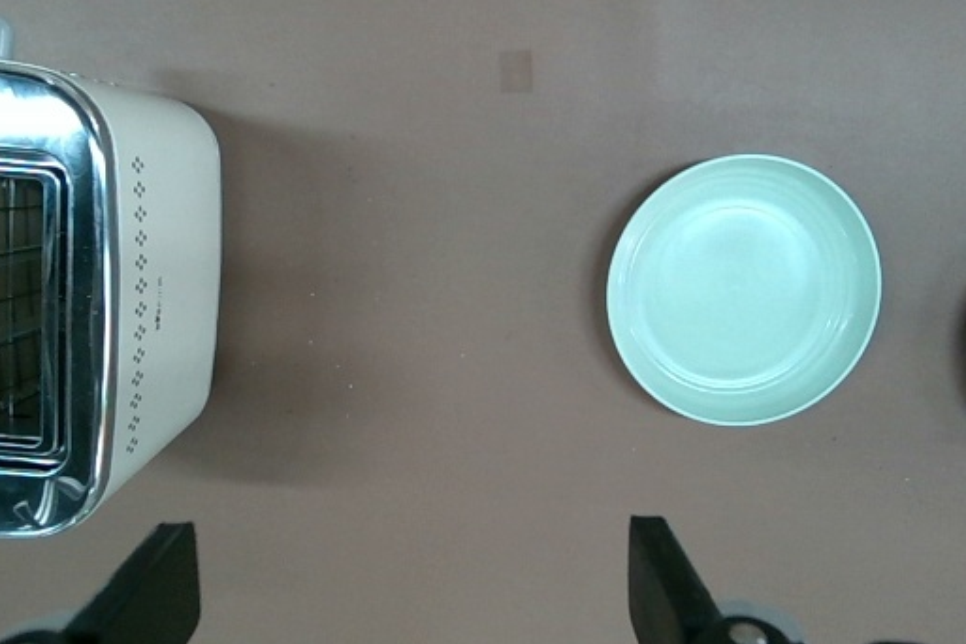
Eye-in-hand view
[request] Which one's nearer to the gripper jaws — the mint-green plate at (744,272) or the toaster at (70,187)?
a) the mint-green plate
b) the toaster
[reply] b)
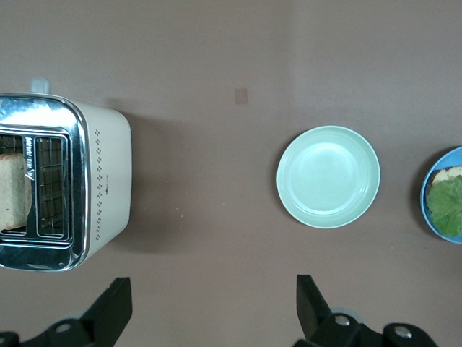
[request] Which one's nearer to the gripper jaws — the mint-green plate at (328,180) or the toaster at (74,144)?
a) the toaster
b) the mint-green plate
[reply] a)
